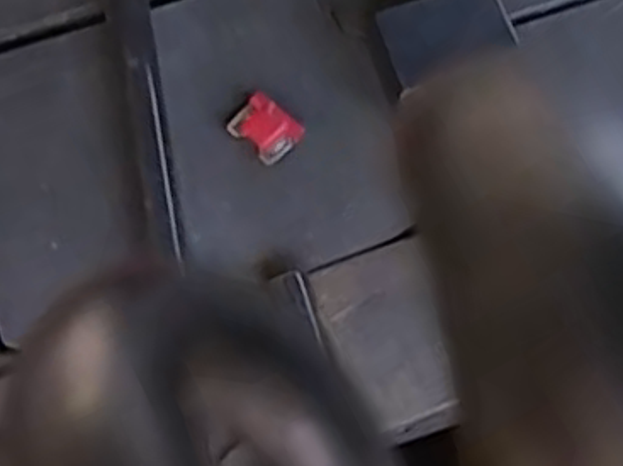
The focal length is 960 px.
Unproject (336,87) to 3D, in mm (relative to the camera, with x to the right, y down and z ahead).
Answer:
(5, -27, 175)

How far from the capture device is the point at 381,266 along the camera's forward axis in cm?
16.5

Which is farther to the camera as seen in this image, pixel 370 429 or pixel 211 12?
pixel 211 12

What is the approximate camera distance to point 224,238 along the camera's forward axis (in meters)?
0.163

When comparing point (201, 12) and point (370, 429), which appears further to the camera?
point (201, 12)

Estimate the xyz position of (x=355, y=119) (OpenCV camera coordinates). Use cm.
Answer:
(0.8, -2.1, 17.3)

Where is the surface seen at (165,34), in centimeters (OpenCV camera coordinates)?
(-2.7, -3.6, 17.6)

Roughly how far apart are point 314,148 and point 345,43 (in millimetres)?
22

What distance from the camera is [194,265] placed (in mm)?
159

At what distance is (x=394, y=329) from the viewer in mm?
162

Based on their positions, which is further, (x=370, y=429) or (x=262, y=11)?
(x=262, y=11)

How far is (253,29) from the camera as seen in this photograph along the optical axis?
177mm

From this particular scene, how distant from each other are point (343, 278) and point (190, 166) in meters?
0.033

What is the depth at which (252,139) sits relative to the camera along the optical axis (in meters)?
0.168

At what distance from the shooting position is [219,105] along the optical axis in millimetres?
172

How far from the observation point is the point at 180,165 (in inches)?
6.50

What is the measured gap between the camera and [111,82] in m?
0.175

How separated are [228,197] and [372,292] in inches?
1.18

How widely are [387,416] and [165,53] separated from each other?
0.076 m

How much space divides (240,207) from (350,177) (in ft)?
0.067
